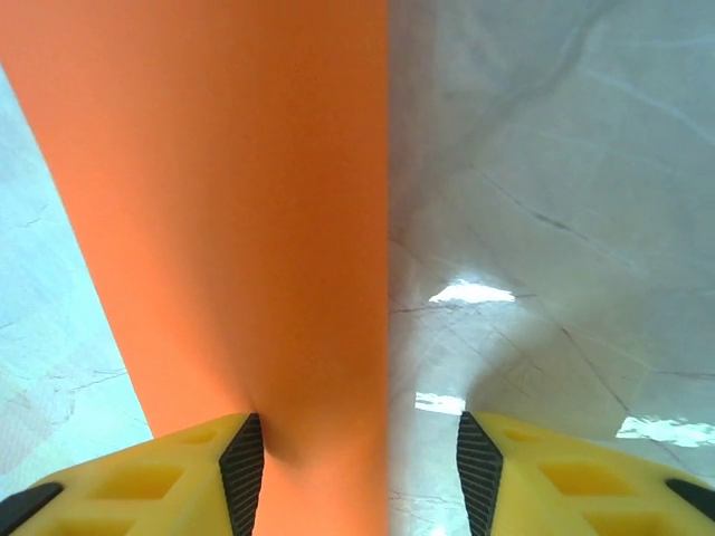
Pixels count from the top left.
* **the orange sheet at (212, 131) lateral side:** left
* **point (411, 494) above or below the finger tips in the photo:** below
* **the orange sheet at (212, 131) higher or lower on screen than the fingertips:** higher
